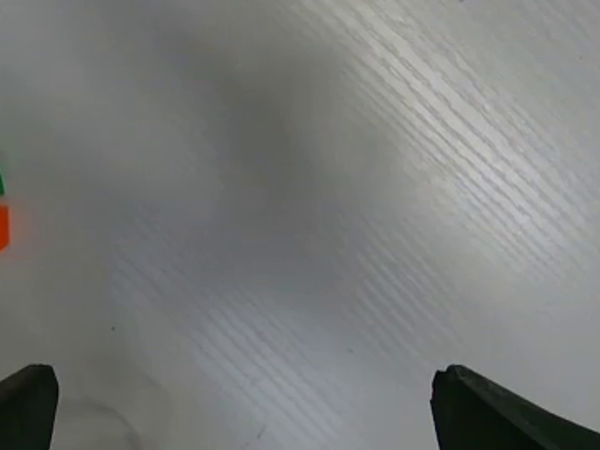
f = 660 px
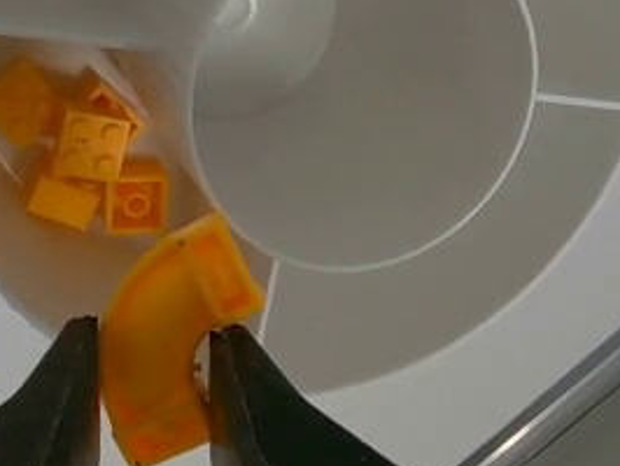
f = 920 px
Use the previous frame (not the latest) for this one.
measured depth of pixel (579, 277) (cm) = 24.5
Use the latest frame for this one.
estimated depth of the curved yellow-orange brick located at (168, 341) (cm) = 14.4
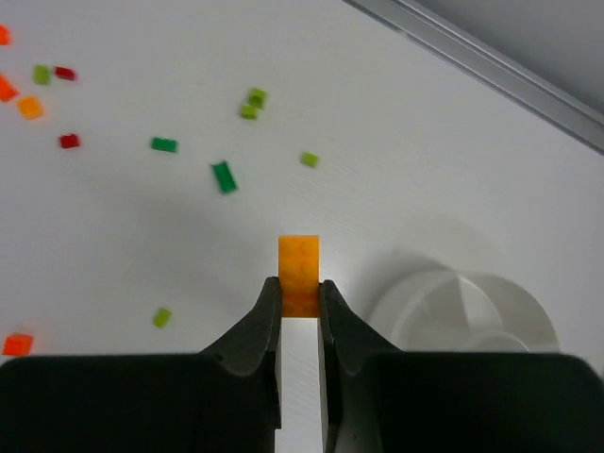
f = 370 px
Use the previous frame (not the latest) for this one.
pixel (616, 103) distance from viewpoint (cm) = 20.1
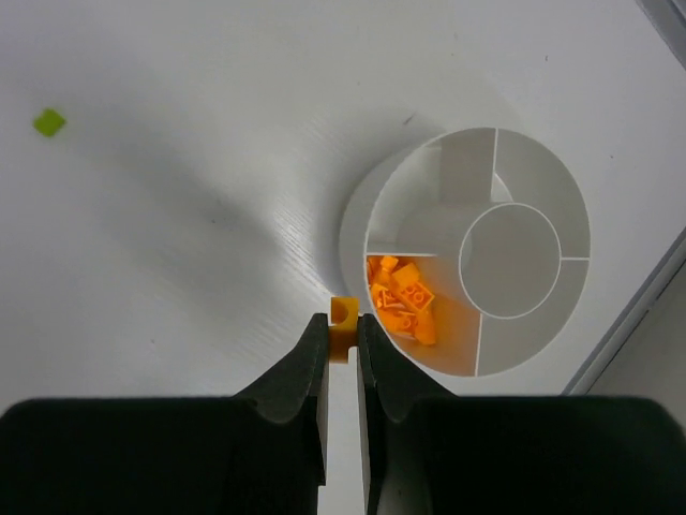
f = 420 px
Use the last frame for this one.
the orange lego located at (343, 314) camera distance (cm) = 14.7
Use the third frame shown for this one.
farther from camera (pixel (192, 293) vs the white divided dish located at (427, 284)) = pixel (192, 293)
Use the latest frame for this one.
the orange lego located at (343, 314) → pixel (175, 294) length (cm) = 19.0
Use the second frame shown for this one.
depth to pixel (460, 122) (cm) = 18.0
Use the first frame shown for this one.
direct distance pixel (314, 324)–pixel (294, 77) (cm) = 9.1
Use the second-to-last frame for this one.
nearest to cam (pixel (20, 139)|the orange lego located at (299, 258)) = orange lego located at (299, 258)
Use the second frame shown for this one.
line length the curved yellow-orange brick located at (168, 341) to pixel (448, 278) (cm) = 9.1
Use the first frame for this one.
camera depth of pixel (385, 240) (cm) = 24.4
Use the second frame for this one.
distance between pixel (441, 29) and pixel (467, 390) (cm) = 19.2
